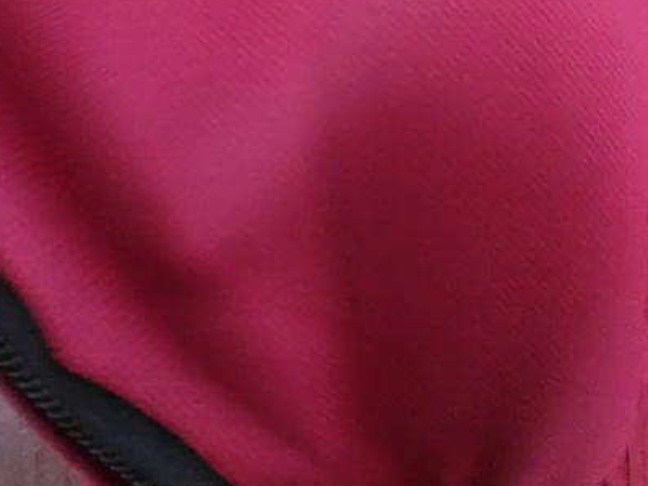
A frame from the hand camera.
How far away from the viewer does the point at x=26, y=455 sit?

14.3 centimetres

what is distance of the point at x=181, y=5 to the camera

6.8 centimetres

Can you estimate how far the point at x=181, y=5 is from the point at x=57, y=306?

4.4 centimetres

